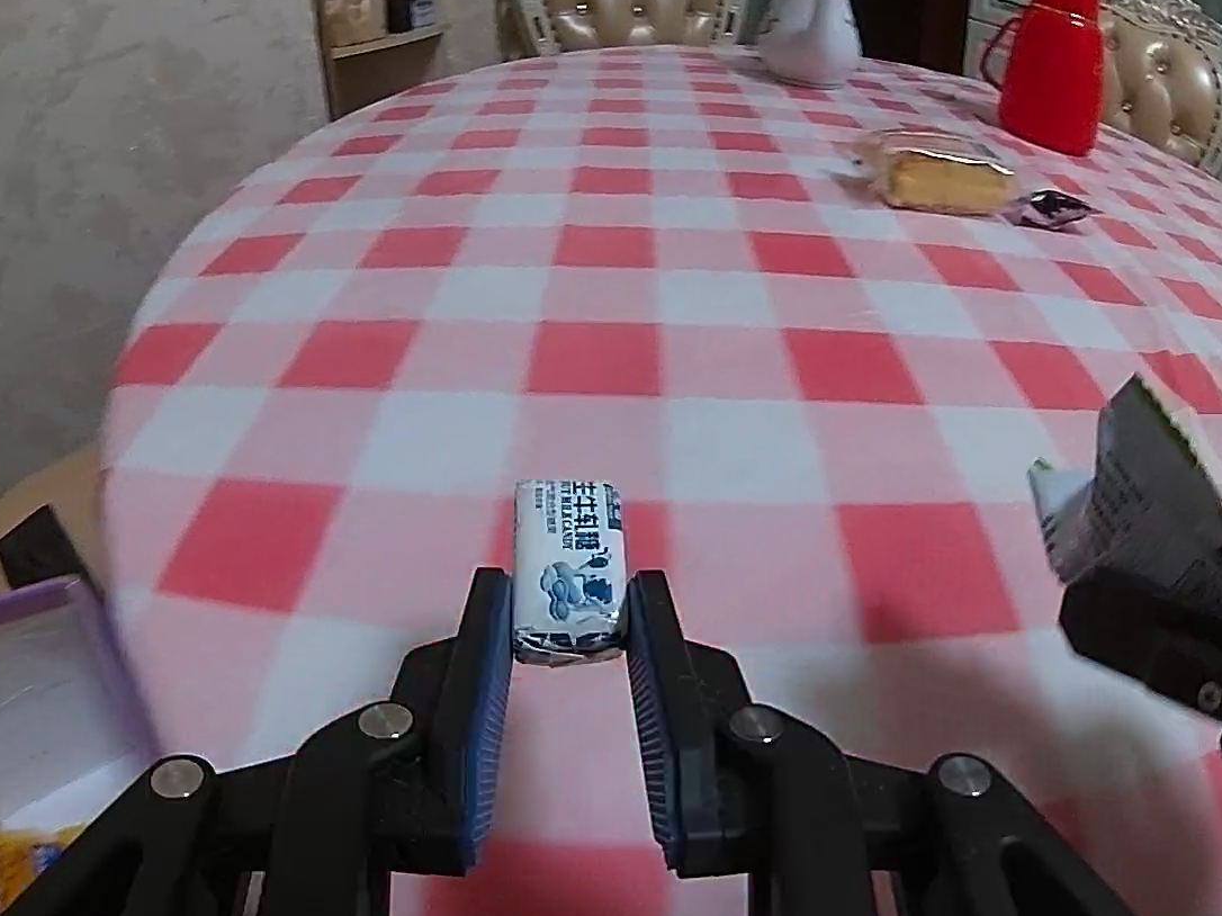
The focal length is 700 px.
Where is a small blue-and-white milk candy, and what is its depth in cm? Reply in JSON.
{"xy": [568, 577], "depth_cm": 11.9}
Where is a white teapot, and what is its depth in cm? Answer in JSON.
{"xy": [814, 26], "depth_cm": 67.1}
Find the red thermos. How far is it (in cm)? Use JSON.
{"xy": [1052, 60], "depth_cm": 56.9}
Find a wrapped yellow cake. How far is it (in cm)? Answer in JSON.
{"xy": [943, 176], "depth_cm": 41.0}
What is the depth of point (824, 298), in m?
0.329
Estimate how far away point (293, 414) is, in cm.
26.8
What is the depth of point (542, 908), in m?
0.124
